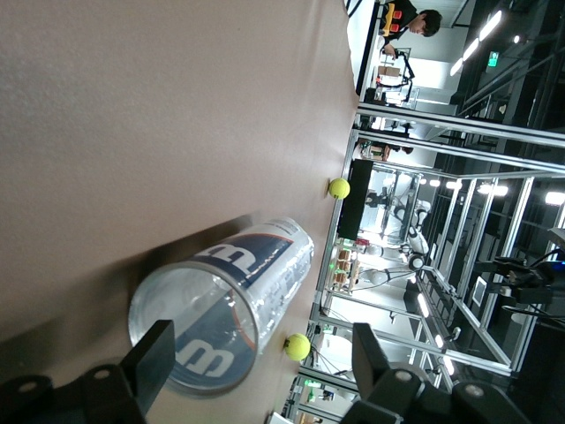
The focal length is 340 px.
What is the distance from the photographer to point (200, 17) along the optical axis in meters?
0.19

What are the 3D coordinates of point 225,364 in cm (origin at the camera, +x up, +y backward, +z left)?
(-8.3, -19.0, 3.3)

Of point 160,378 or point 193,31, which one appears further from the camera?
point 193,31

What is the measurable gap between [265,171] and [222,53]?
0.17 m

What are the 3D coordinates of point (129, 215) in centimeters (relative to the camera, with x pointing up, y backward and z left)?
(0.0, -16.7, 7.7)

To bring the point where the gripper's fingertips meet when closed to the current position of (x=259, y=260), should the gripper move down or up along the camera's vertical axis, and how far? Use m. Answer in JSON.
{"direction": "up", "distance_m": 0.035}

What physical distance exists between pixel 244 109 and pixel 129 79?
14.3 cm

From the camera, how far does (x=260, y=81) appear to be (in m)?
0.30

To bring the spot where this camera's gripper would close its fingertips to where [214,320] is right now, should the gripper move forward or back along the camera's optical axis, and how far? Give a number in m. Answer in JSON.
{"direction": "forward", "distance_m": 0.059}

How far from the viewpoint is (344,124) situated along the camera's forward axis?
1.12 metres

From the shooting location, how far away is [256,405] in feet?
2.14

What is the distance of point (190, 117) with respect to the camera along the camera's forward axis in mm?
203

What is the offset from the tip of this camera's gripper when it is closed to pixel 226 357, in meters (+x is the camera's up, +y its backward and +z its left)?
(-0.018, -0.030, 0.023)

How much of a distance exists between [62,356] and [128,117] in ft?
0.35

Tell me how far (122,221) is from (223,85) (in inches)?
4.82

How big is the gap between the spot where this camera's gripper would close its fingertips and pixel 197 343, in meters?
0.06

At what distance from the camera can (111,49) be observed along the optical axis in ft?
0.44

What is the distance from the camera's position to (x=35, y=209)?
0.12 metres

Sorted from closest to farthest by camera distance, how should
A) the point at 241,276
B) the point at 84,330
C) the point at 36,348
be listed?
1. the point at 36,348
2. the point at 84,330
3. the point at 241,276

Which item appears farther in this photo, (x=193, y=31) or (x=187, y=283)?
(x=187, y=283)

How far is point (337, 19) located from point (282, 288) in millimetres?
554

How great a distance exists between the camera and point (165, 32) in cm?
16.3

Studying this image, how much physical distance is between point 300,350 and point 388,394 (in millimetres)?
835

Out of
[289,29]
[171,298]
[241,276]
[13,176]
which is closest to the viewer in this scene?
[13,176]

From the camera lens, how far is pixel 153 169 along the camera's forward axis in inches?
6.99

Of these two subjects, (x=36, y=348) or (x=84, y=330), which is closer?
(x=36, y=348)

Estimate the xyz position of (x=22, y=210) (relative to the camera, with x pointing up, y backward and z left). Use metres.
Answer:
(0.002, -0.112, 0.087)
